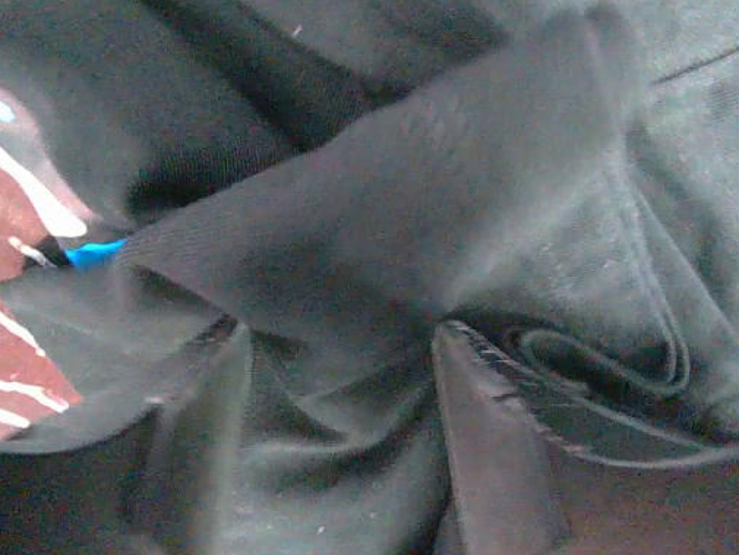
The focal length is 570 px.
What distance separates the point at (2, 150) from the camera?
about 0.142 metres
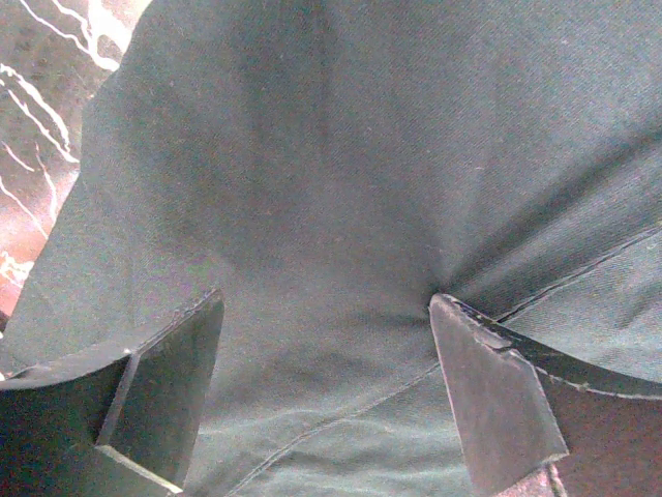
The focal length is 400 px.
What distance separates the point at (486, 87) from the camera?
about 0.106 metres
